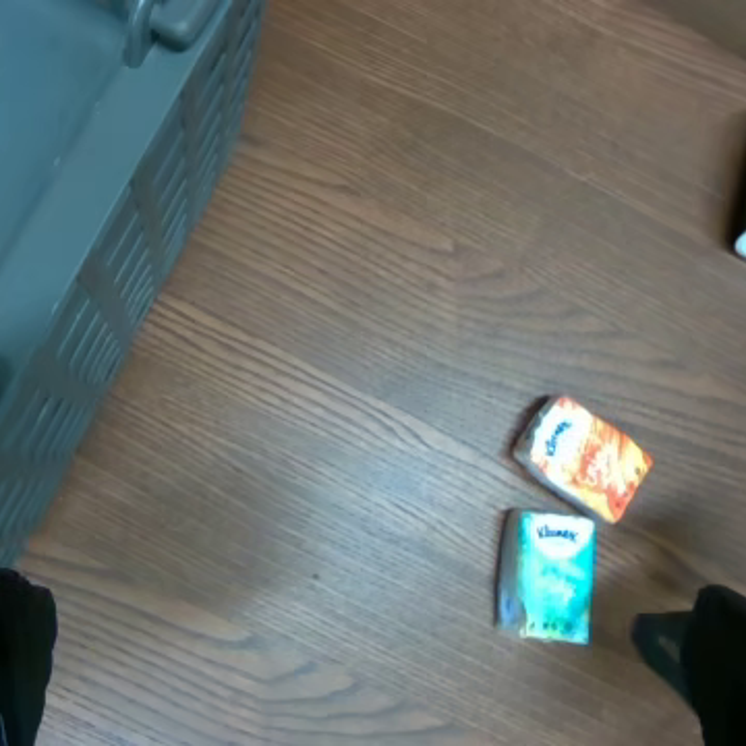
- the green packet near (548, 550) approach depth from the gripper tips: 248 millimetres
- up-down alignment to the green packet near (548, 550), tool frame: Down: 202 millimetres
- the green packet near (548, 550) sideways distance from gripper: Right: 112 millimetres
